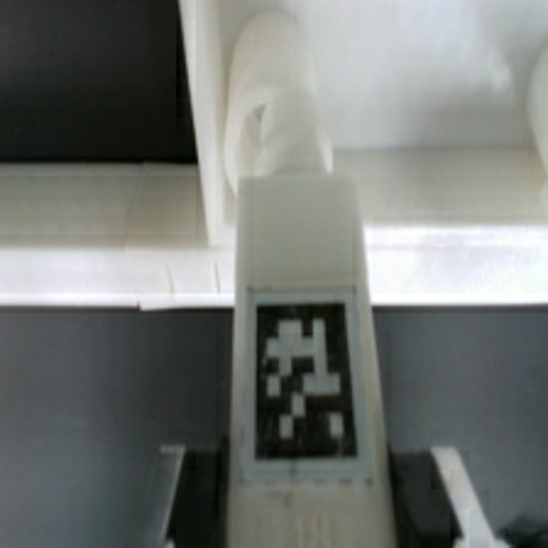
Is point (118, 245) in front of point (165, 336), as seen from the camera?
Yes.
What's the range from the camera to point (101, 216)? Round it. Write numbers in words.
Seventeen centimetres.
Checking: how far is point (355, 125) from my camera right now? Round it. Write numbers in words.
Sixteen centimetres.
